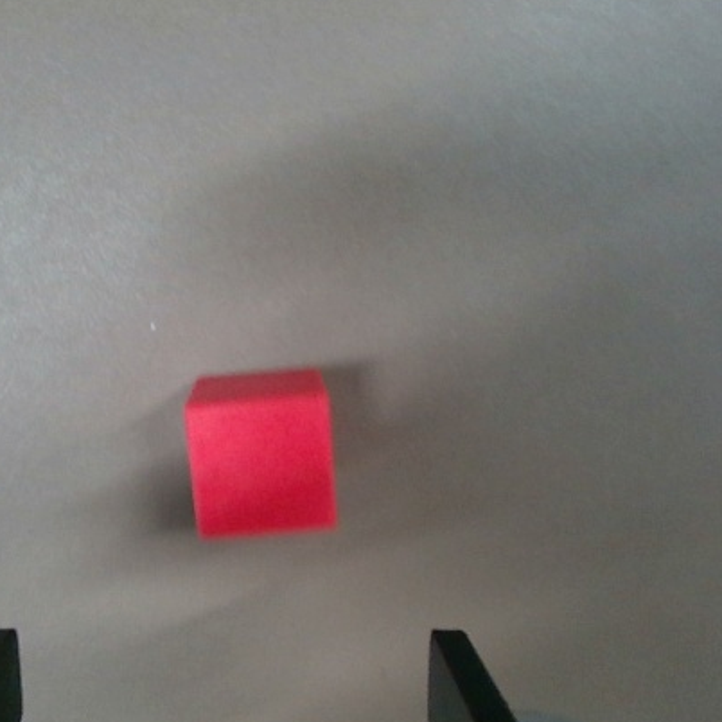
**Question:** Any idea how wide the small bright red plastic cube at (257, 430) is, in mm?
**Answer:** 34

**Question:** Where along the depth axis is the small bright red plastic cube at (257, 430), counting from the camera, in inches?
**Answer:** 6.5

